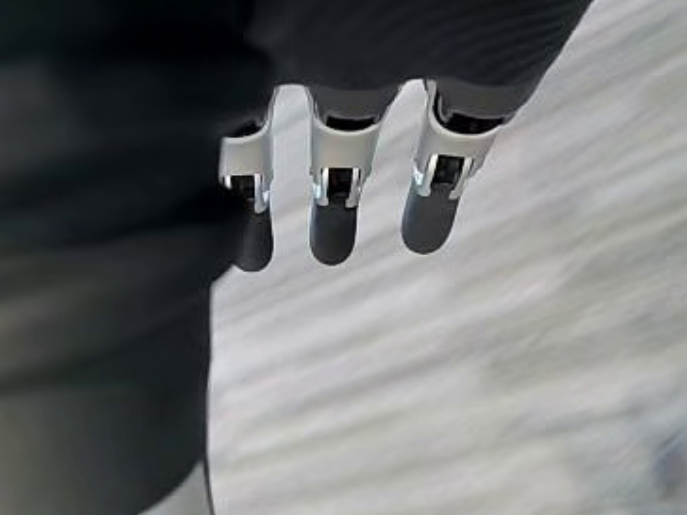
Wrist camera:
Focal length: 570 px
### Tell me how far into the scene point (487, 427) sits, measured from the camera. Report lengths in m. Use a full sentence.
The camera depth at point (487, 427) is 0.553 meters.

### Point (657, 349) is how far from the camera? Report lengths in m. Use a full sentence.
From the lens, point (657, 349) is about 0.514 meters away.

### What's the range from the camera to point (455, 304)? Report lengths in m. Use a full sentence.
The distance from the camera to point (455, 304) is 0.583 meters.

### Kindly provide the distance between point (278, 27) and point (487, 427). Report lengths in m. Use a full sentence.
Point (487, 427) lies at a distance from point (278, 27) of about 0.539 meters.

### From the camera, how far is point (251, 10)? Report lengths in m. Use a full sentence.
Looking through the camera, point (251, 10) is about 0.062 meters away.

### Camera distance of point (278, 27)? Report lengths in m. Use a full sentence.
Point (278, 27) has a depth from the camera of 0.072 meters.

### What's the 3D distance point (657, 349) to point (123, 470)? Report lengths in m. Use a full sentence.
The estimated distance from point (123, 470) to point (657, 349) is 0.545 meters.

